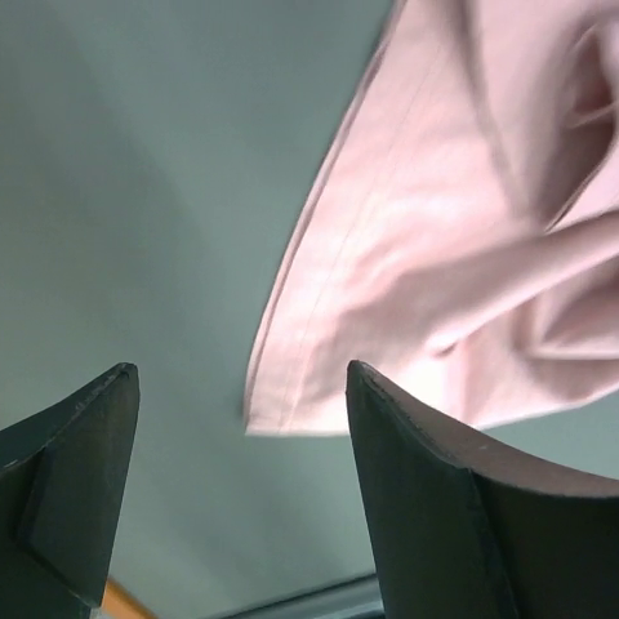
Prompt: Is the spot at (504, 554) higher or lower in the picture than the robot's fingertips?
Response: lower

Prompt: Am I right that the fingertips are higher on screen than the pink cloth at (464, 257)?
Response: no

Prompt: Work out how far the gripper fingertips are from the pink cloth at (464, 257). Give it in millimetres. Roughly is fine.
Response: 143

